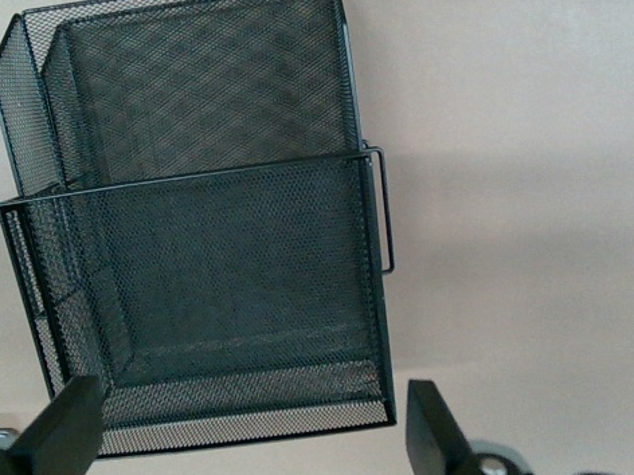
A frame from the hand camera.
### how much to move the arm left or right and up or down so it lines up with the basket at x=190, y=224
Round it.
3 inches left, 0 inches up.

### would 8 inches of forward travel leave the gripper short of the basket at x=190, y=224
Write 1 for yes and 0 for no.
1

